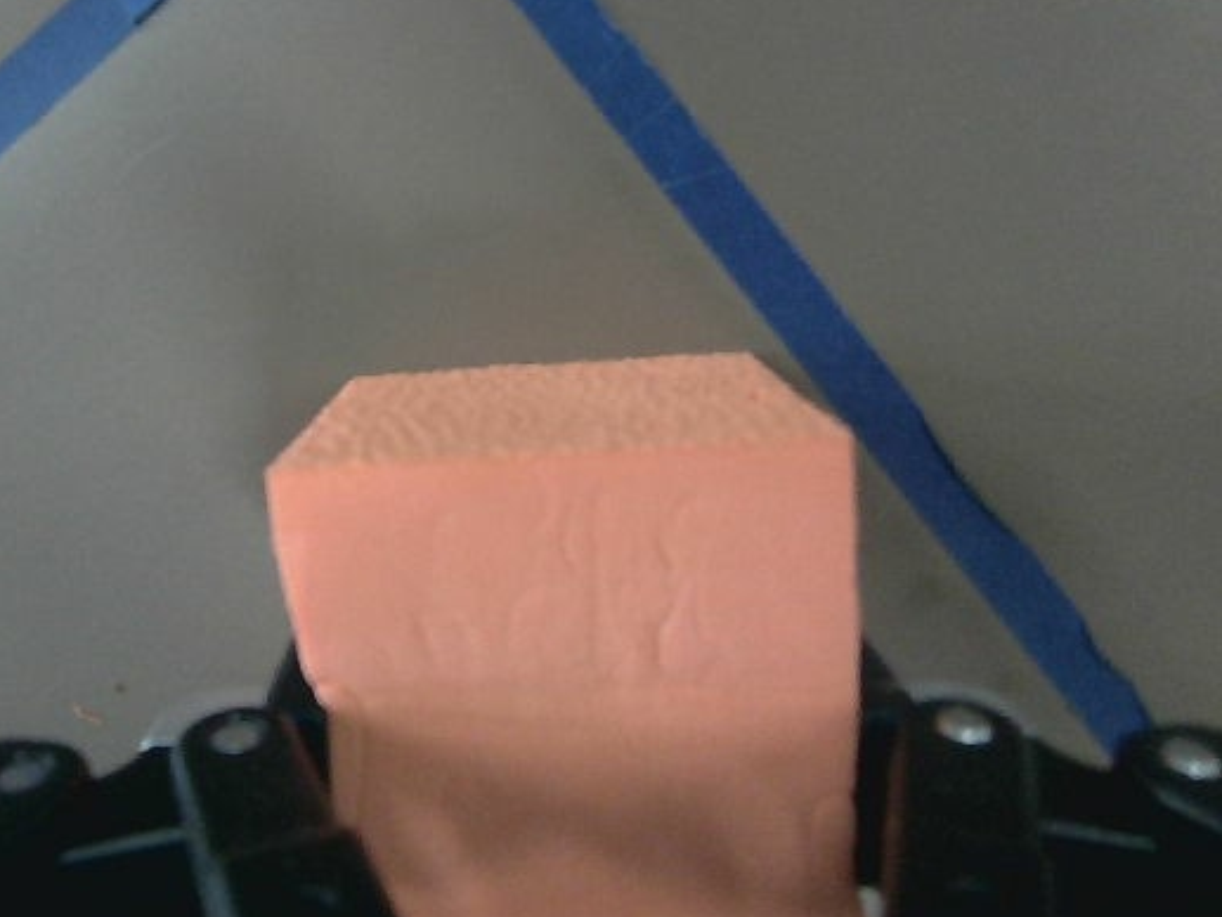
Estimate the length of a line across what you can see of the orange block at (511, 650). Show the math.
True size: about 5.9 cm
Edges: (300, 658), (858, 637)
Size in the image = sqrt((858 - 300)^2 + (658 - 637)^2) = 558 px
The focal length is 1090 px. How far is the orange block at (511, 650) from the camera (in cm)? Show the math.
Depth = focal length * true size / size in the image = 1090 * 5.9 / 558 = 11.5 cm
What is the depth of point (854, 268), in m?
0.163
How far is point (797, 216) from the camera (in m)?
0.163
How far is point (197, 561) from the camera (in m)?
0.168
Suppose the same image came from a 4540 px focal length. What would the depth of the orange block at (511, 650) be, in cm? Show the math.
Depth = focal length * true size / size in the image = 4540 * 5.9 / 558 = 48.0 cm
